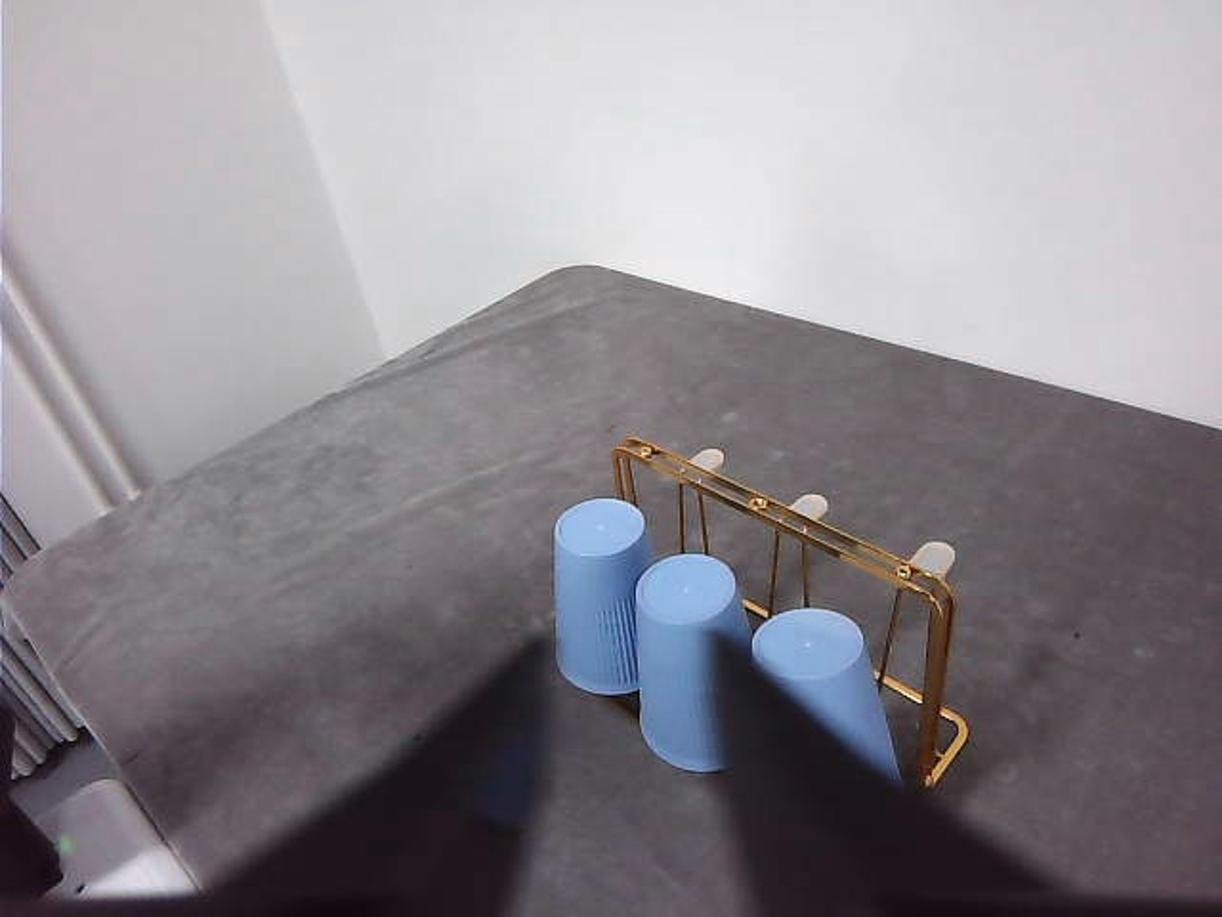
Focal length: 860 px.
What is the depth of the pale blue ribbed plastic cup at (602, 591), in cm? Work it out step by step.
Real span ≈ 12.7 cm
Edges: (602, 499), (602, 694)
Span in pixels = 694 − 499 = 195 px
Depth = focal length × real span ÷ span in pixels = 860 × 12.7 ÷ 195 = 56.0 cm
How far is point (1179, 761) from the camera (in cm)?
50.9
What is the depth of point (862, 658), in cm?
42.8
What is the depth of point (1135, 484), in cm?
69.6
